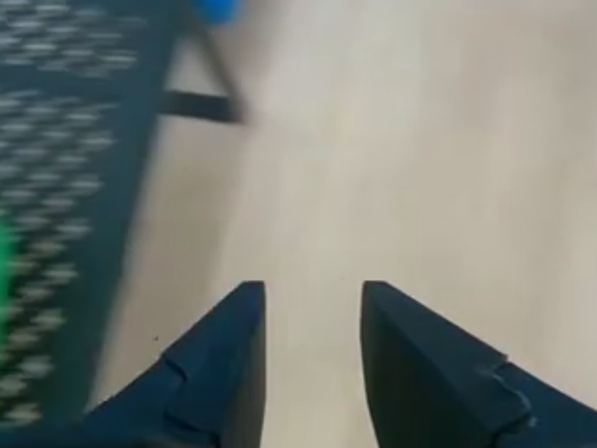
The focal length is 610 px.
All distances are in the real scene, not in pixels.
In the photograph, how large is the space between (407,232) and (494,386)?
287 millimetres

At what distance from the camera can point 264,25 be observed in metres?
0.379

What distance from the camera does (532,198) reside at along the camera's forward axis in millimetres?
354

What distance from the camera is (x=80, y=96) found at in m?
0.212

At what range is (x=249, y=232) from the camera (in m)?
0.358

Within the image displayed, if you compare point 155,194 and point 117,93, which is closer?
point 117,93

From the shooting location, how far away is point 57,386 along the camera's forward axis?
0.645ft

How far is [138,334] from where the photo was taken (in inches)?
13.83

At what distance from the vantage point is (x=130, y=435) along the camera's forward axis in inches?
1.40

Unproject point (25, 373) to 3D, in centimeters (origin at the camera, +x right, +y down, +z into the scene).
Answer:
(-9.1, 5.0, 19.8)

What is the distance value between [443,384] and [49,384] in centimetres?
16.3

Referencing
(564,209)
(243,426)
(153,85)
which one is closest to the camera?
(243,426)

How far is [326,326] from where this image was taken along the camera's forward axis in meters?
0.347

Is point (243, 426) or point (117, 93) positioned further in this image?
point (117, 93)

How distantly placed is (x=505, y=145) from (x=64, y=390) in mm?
274

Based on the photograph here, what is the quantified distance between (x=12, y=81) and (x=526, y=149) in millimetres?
276

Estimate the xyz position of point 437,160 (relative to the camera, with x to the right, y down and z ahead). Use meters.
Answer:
(0.080, -0.037, 0.360)

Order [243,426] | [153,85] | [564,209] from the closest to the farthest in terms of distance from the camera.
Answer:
1. [243,426]
2. [153,85]
3. [564,209]

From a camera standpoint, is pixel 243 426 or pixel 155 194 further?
pixel 155 194

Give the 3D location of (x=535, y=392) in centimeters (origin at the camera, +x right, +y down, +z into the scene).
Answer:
(2.6, 1.9, 7.0)

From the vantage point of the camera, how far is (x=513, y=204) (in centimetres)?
35.4

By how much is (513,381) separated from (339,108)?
0.309 metres

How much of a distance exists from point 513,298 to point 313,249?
113 mm
